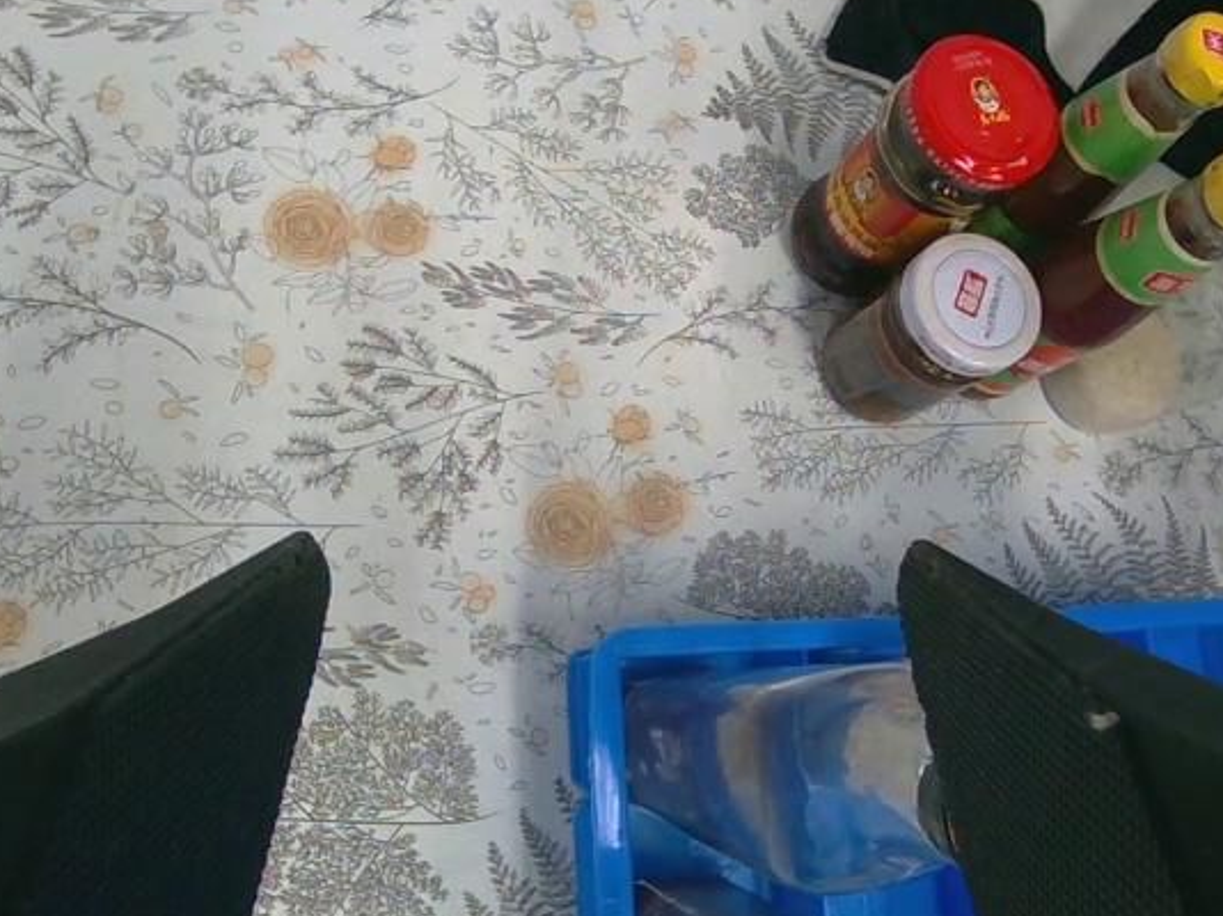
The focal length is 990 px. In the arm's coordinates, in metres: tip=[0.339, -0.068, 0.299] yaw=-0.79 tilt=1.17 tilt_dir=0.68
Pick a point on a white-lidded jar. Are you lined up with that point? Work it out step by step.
White-lidded jar: at (944, 328)
Going straight down, the gripper lands at: (461, 657)
Gap right in the picture ≈ 0.183 m
Gap up in the picture ≈ 0.131 m
Picture right, in the arm's axes = (cos(yaw), sin(yaw)) = (cos(-0.79), sin(-0.79)) = (0.704, -0.710)
Picture up, in the arm's axes = (-sin(yaw), cos(yaw)) = (0.710, 0.704)
Move = gap right · picture right + gap up · picture up = 0.183 · (0.704, -0.710) + 0.131 · (0.710, 0.704) = (0.222, -0.038) m
Target = tip + move = (0.339, -0.068) + (0.222, -0.038) = (0.561, -0.106) m
Length of the move = √(0.222² + (-0.038)²) = 0.225 m
Lined up (within 0.02 m)? 0.225 ≥ 0.02, so no
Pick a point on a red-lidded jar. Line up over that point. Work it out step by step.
Red-lidded jar: at (958, 143)
Going straight down, the gripper lands at: (461, 657)
Gap right in the picture ≈ 0.170 m
Gap up in the picture ≈ 0.190 m
Picture right, in the arm's axes = (cos(yaw), sin(yaw)) = (cos(-0.79), sin(-0.79)) = (0.704, -0.710)
Picture up, in the arm's axes = (-sin(yaw), cos(yaw)) = (0.710, 0.704)
Move = gap right · picture right + gap up · picture up = 0.170 · (0.704, -0.710) + 0.190 · (0.710, 0.704) = (0.255, 0.013) m
Target = tip + move = (0.339, -0.068) + (0.255, 0.013) = (0.594, -0.055) m
Length of the move = √(0.255² + 0.013²) = 0.255 m
Lined up already (within 0.02 m)? 0.255 ≥ 0.02, so no
